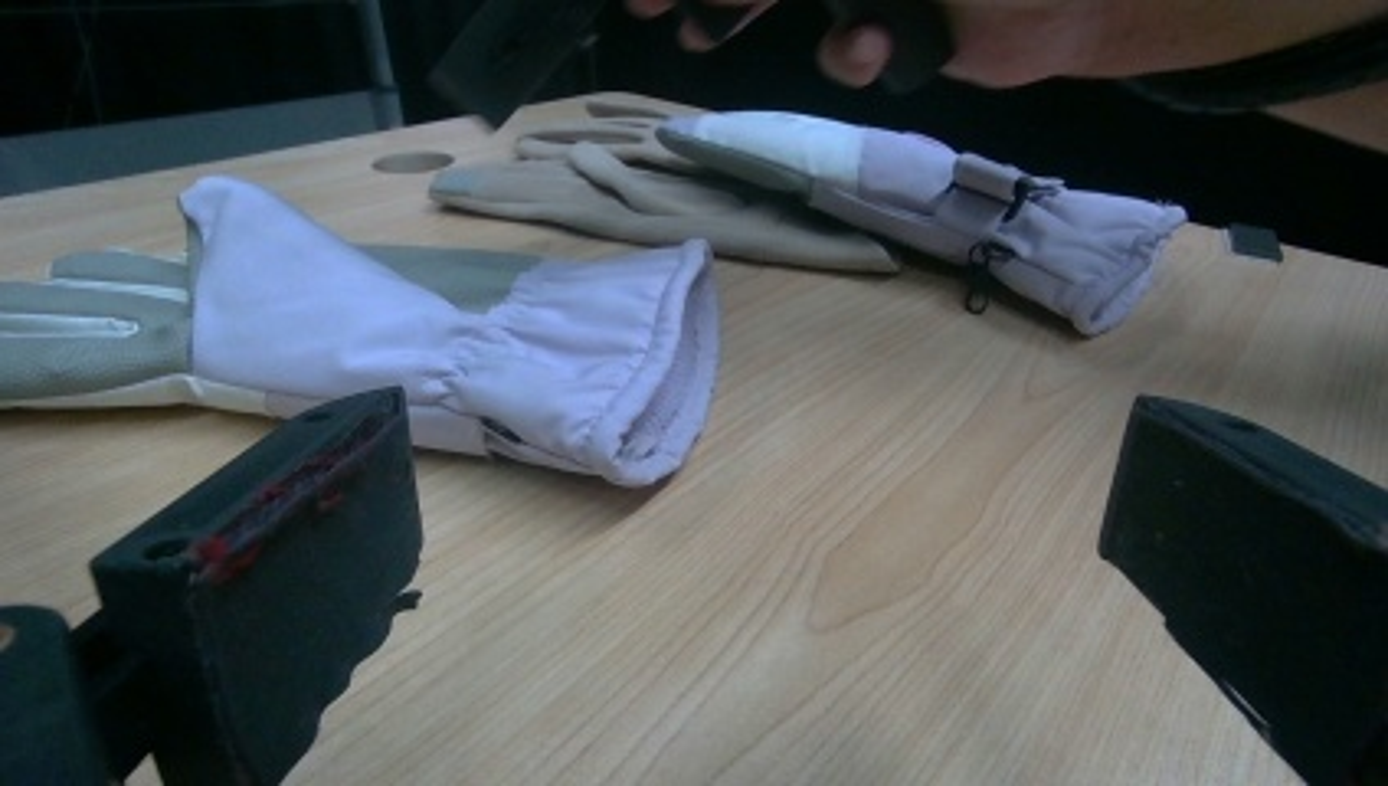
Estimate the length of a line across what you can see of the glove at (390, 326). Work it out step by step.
Physical size ≈ 23.4 cm
Opposite edges: (38, 281), (713, 368)
Apparent size = √((713 − 38)² + (368 − 281)²) = 681 px
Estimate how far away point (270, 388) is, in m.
0.20
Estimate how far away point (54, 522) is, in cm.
18.0
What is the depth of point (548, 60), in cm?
19.6
